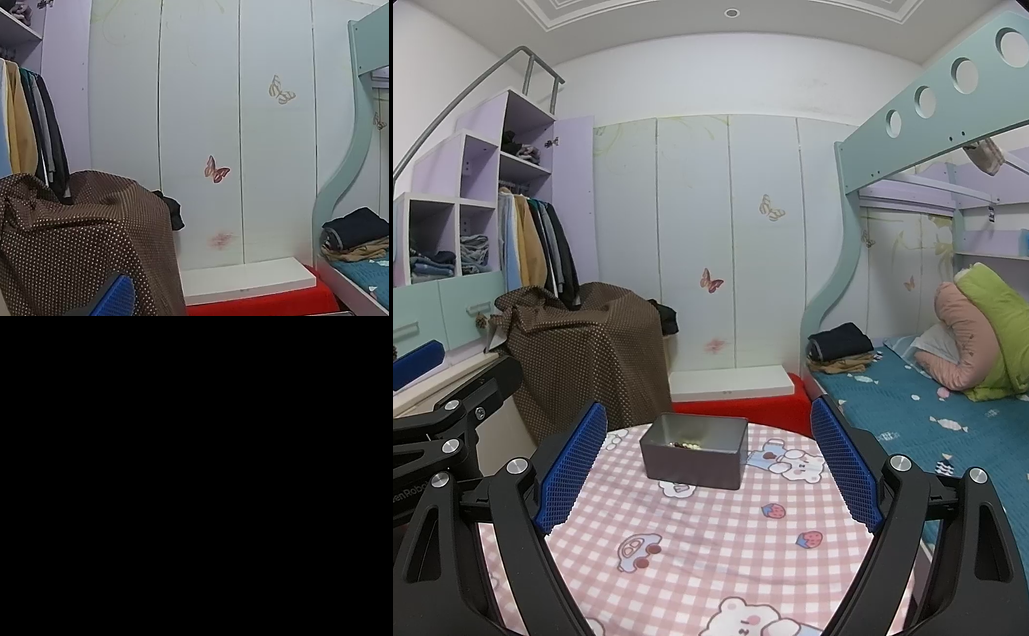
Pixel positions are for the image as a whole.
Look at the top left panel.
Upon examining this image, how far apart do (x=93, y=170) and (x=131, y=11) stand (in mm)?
832

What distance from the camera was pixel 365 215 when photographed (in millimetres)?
1472

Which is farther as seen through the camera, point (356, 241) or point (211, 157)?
point (211, 157)

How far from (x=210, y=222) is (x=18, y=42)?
1.368 metres

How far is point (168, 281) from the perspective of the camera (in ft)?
3.709

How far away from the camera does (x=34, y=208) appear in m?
0.937

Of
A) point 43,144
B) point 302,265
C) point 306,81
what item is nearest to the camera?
point 43,144

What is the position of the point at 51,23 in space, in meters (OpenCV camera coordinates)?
(-0.764, -0.683, 1.482)

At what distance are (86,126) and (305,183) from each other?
45.63 inches

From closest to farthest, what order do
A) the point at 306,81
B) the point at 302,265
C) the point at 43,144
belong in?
the point at 43,144 < the point at 302,265 < the point at 306,81

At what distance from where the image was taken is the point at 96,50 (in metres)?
1.591

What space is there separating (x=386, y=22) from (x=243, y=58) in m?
0.739

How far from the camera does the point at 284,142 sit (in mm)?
1638

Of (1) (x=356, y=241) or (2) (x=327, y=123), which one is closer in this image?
(1) (x=356, y=241)

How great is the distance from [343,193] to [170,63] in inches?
45.04

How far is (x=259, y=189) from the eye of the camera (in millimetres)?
1645

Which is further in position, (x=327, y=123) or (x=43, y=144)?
(x=327, y=123)

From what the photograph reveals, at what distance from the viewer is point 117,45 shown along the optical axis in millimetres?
1595

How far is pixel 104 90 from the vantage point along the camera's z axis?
1602 millimetres

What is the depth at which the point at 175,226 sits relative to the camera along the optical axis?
1.453 metres

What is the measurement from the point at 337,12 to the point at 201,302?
1679 millimetres

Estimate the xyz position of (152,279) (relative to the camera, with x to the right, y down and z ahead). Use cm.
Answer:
(-13.5, 35.1, 91.6)

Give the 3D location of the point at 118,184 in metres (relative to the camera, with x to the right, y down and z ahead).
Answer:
(-0.312, 0.102, 1.306)
